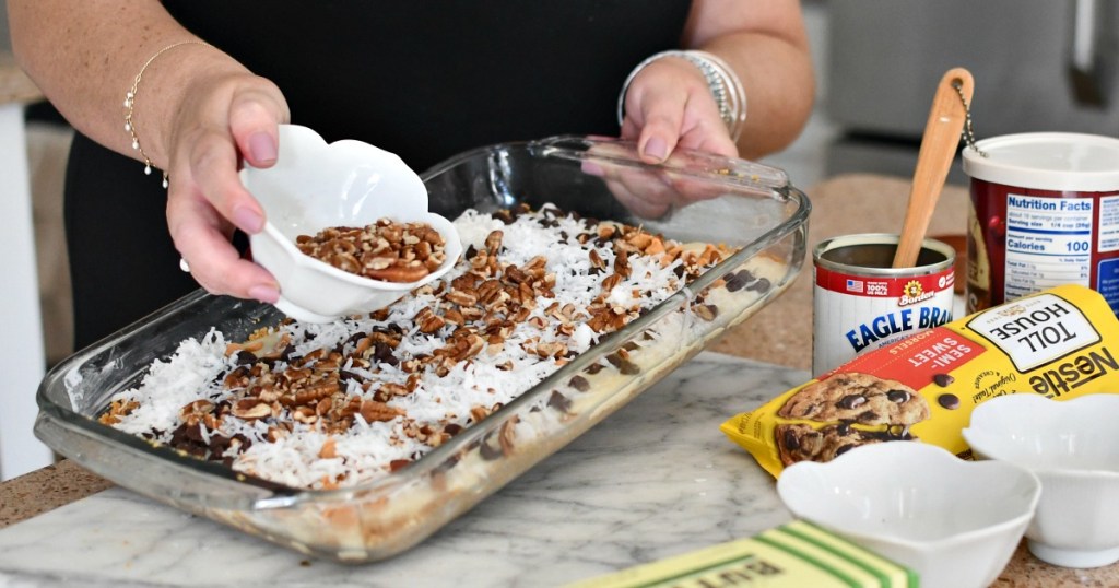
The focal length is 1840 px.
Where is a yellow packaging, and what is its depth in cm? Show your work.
Location: (769, 564)
Opposite edges: (570, 585), (914, 572)
Apparent size = √((914 - 570)² + (585 - 572)²) = 344 px
Actual size ≈ 13.2 cm
Depth = focal length × actual size / apparent size = 1840 × 13.2 / 344 = 70.6 cm
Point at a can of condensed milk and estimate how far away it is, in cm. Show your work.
Location: (875, 296)
Opposite edges: (812, 325), (954, 259)
Apparent size = √((954 - 812)² + (325 - 259)²) = 157 px
Actual size ≈ 7.7 cm
Depth = focal length × actual size / apparent size = 1840 × 7.7 / 157 = 90.2 cm
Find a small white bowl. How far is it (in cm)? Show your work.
Location: (328, 202)
Opposite edges: (304, 127), (364, 310)
Apparent size = √((364 - 304)² + (310 - 127)²) = 193 px
Actual size ≈ 9.6 cm
Depth = focal length × actual size / apparent size = 1840 × 9.6 / 193 = 91.5 cm
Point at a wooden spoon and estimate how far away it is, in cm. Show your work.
Location: (933, 162)
Opposite edges: (902, 267), (961, 67)
Apparent size = √((961 - 902)² + (267 - 67)²) = 209 px
Actual size ≈ 10.4 cm
Depth = focal length × actual size / apparent size = 1840 × 10.4 / 209 = 91.6 cm
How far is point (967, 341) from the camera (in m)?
0.876
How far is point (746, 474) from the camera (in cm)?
88.0
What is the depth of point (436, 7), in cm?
115.0
